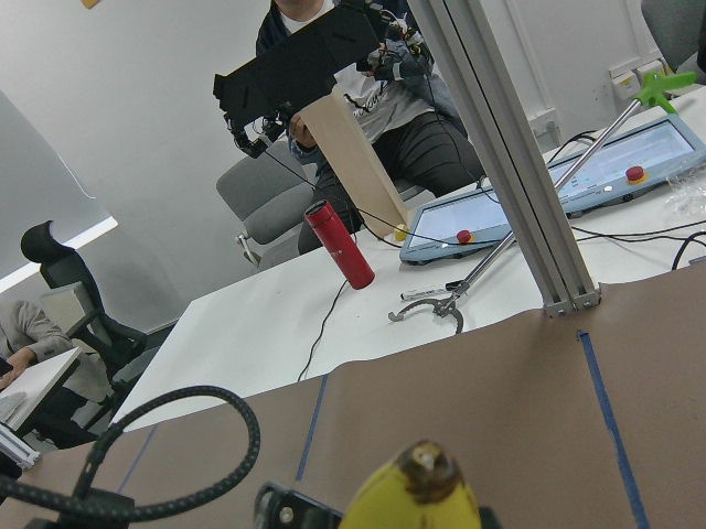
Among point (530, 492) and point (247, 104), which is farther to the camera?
point (247, 104)

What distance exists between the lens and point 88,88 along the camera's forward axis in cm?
259.9

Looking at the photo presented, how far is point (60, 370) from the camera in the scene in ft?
6.45

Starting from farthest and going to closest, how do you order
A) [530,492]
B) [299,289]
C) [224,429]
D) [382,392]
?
[299,289] > [224,429] > [382,392] > [530,492]

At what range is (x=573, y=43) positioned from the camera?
2215mm

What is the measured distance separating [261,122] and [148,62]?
154.5cm

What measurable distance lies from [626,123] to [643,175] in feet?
0.81

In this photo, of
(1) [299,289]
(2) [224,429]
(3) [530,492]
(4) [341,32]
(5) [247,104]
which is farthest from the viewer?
(1) [299,289]

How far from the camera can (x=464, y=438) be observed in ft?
1.96

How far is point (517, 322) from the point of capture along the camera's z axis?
27.63 inches

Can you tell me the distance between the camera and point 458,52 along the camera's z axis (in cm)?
50.2

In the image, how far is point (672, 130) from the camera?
1005mm

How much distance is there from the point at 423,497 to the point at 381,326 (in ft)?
2.90

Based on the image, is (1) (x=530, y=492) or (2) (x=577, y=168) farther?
(2) (x=577, y=168)

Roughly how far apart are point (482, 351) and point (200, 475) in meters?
0.48

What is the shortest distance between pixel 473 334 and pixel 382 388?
15.4 centimetres

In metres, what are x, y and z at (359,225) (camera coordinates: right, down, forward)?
(0.014, -0.110, 1.495)

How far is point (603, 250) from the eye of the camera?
2.890 ft

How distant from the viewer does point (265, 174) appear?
252.9 centimetres

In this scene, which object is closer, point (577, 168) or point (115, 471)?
point (115, 471)

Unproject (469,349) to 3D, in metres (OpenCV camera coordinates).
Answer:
(0.160, 0.122, 0.711)

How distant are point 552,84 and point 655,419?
2.15 meters

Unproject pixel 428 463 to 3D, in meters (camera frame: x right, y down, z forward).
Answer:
(0.025, 0.067, 0.170)
